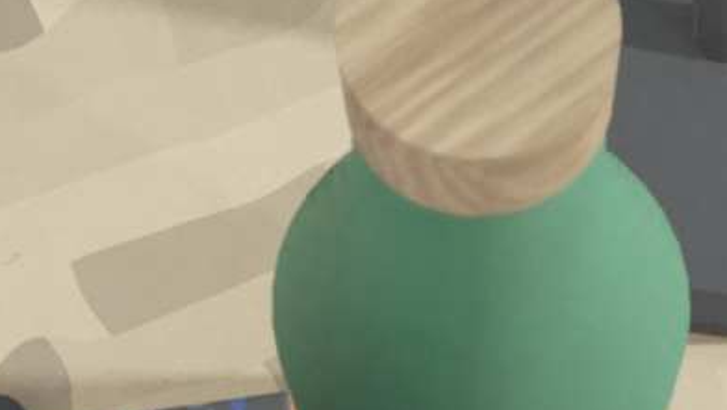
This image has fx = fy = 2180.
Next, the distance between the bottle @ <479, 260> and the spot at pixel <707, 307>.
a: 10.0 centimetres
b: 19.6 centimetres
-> b: 19.6 centimetres
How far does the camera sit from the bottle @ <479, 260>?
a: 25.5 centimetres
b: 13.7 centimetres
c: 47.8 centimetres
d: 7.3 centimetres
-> a: 25.5 centimetres
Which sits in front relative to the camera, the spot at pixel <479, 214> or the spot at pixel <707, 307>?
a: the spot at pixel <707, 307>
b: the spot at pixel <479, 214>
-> b: the spot at pixel <479, 214>
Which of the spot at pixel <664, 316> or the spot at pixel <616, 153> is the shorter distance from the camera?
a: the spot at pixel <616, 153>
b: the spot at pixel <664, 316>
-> b: the spot at pixel <664, 316>
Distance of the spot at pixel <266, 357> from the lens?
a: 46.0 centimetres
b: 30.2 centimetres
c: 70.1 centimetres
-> a: 46.0 centimetres
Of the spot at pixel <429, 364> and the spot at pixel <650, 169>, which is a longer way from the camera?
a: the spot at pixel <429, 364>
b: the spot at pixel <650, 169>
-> b: the spot at pixel <650, 169>
